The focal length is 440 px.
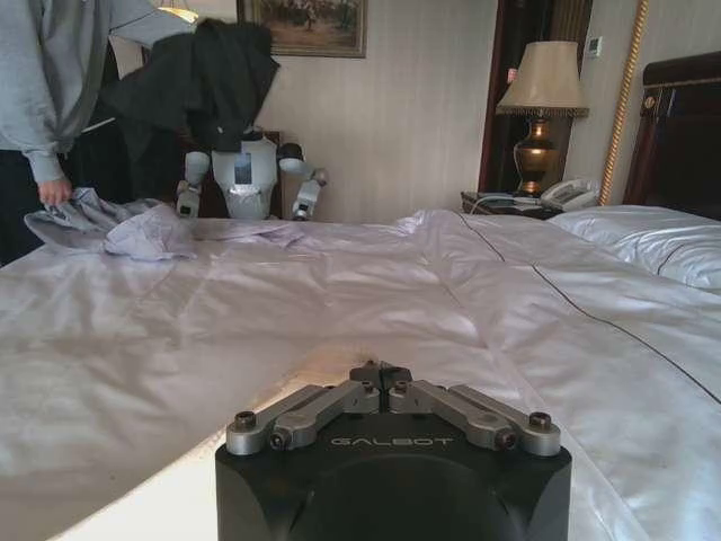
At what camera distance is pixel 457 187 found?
3.587 meters

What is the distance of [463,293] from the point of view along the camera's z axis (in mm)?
892

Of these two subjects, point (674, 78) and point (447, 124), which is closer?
point (674, 78)

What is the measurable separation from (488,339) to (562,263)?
0.408 meters

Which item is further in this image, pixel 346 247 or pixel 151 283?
pixel 346 247

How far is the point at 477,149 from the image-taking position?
11.474ft

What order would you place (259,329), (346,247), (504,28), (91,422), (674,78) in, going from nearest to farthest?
(91,422), (259,329), (346,247), (674,78), (504,28)

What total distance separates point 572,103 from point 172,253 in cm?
188.7

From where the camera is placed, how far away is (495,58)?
3.227 m

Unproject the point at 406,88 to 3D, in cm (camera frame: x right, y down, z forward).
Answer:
(38.2, -139.1, 330.5)

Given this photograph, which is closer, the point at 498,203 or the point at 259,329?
the point at 259,329

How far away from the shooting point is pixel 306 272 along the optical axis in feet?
3.506

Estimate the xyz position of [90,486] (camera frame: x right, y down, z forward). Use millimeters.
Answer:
(-270, 217, 445)

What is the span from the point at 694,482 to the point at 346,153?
325.9 cm

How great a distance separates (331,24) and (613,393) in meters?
3.249

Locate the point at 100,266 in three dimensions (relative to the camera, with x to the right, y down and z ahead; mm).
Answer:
(-617, -17, 1062)

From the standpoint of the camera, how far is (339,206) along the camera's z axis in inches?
140.70

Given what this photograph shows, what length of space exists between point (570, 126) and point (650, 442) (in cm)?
227.0

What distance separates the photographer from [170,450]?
499 mm

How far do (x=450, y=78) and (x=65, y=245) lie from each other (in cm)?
295.0

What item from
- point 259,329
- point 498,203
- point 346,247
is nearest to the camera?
point 259,329

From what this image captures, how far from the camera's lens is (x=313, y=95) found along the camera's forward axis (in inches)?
128.31

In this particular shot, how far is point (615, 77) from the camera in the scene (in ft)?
6.487
